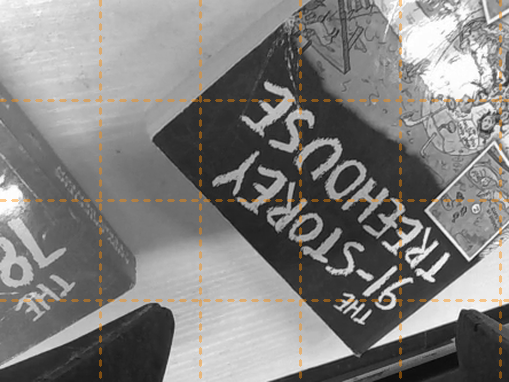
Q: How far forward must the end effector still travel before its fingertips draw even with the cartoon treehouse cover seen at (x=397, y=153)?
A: around 2.4 inches
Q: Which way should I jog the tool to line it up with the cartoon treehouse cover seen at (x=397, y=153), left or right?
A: right
